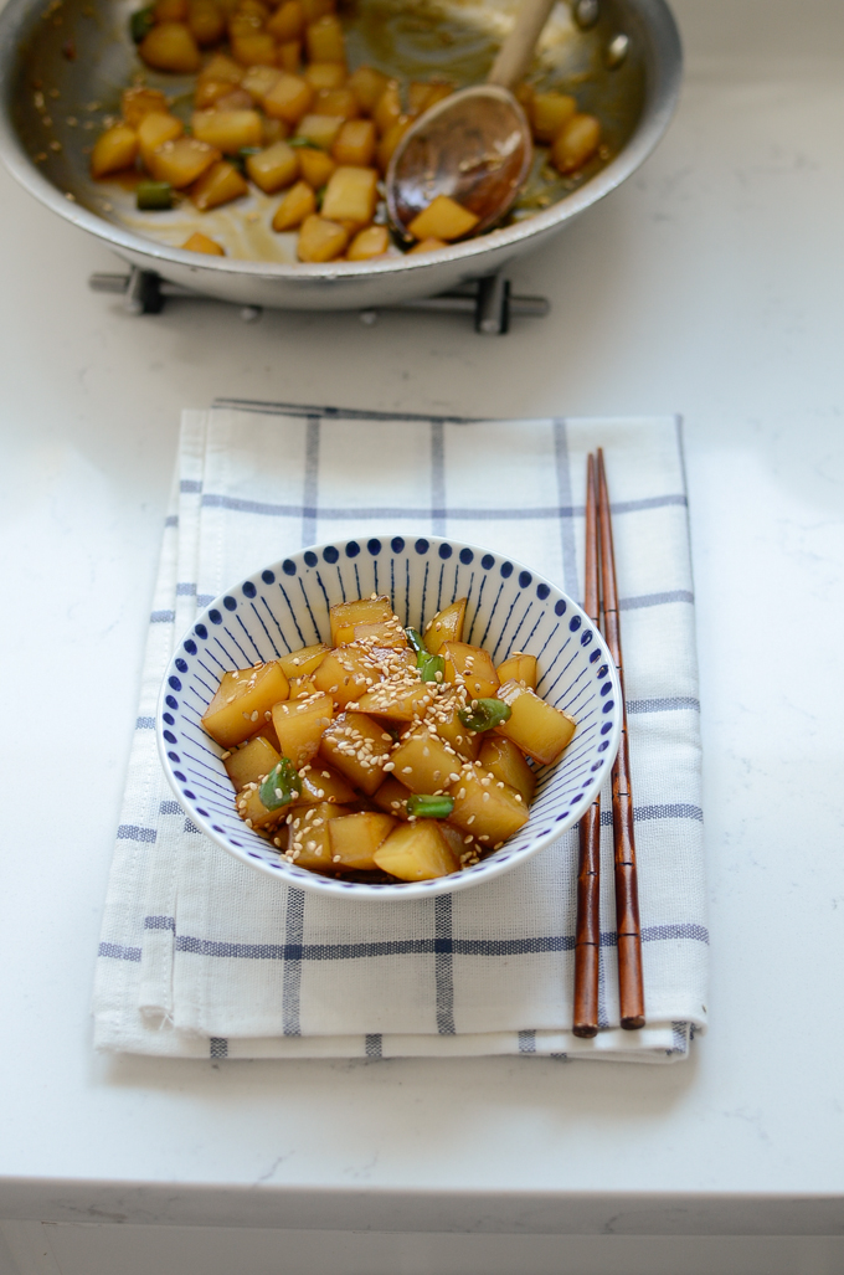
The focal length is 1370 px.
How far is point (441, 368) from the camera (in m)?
0.527
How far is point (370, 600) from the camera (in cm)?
41.9
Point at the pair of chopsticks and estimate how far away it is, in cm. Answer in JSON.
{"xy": [619, 800], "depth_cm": 40.9}
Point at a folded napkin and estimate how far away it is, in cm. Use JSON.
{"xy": [441, 947], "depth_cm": 39.4}
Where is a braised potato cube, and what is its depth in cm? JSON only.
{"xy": [485, 806], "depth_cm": 37.5}
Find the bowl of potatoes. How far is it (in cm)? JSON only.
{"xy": [390, 716], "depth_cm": 38.8}
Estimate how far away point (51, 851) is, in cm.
42.3
